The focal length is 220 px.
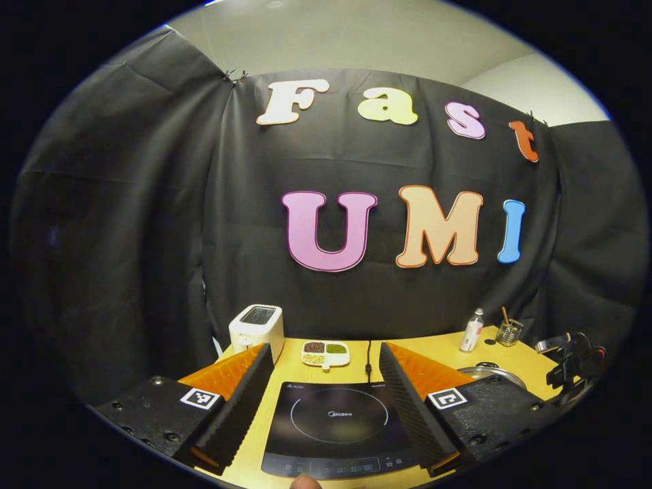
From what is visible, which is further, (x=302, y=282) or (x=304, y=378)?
(x=302, y=282)

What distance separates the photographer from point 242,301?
76.1cm

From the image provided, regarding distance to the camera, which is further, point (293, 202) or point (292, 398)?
point (293, 202)

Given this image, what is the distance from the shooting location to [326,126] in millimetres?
677

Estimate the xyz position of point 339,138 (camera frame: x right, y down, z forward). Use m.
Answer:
(0.048, -0.422, 0.676)

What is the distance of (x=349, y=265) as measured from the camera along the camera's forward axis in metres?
0.718

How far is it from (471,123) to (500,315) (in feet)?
3.050

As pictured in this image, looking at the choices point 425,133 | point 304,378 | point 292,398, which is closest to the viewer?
point 292,398

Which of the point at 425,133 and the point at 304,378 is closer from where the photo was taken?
the point at 304,378

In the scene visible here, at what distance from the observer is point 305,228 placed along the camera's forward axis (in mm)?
716

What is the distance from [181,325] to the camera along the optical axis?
24.52 inches

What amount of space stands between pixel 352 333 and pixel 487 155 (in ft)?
3.196

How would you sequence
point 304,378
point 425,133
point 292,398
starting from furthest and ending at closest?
point 425,133, point 304,378, point 292,398

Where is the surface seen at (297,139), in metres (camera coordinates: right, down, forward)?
(-0.101, -0.426, 0.690)

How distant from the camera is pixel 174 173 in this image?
0.579 metres

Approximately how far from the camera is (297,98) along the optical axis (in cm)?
67.9

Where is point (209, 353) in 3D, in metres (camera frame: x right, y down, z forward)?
(-0.496, 0.522, 0.717)

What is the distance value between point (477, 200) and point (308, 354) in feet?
2.776

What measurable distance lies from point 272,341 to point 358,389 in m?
0.283

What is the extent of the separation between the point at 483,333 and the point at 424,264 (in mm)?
507

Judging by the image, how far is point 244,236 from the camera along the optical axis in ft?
2.409

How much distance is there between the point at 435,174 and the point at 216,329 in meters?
1.097

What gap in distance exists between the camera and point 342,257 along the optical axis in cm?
71.6
